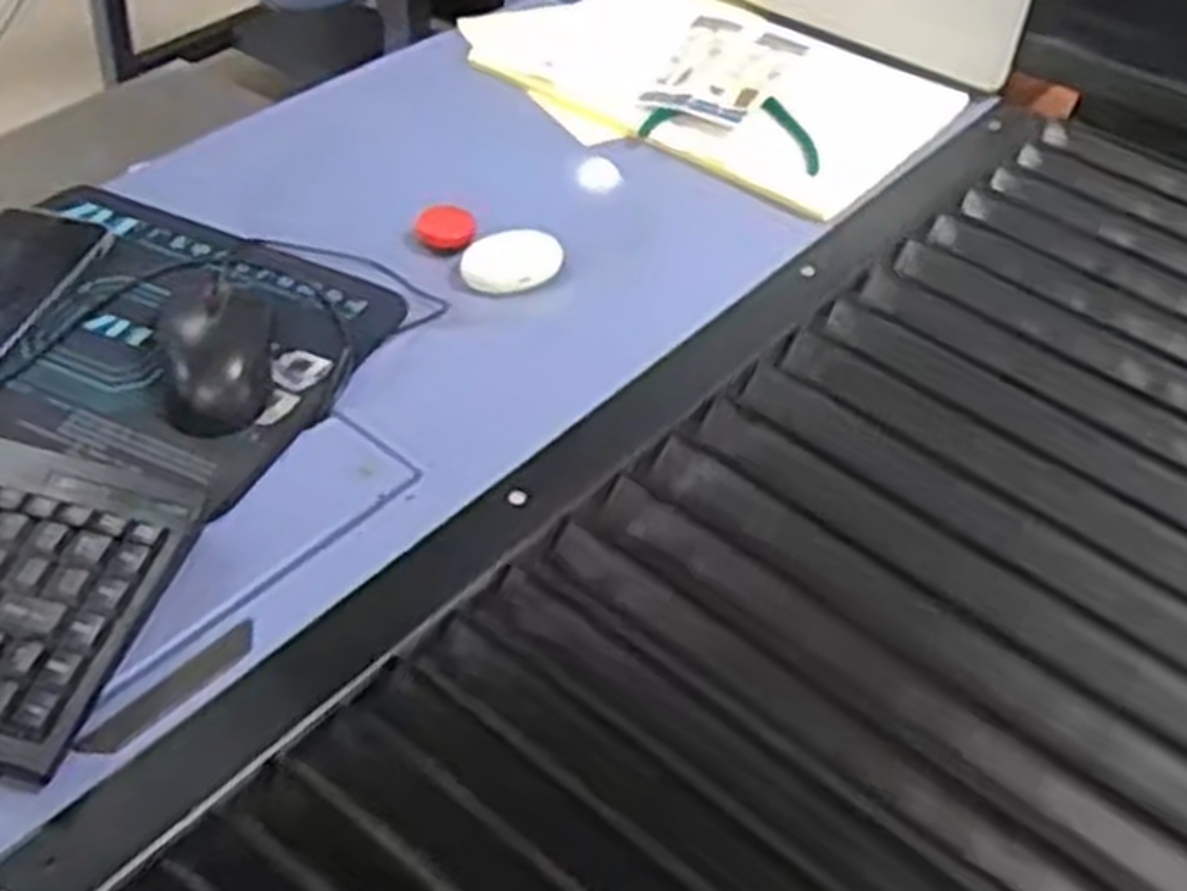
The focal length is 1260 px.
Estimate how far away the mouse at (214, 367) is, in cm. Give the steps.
Opposite edges: (214, 275), (214, 438)
Physical span ≈ 8.6 cm
Apparent span = 438 - 275 = 163 px
Depth = focal length * physical span / apparent span = 1260 * 8.6 / 163 = 66.5 cm
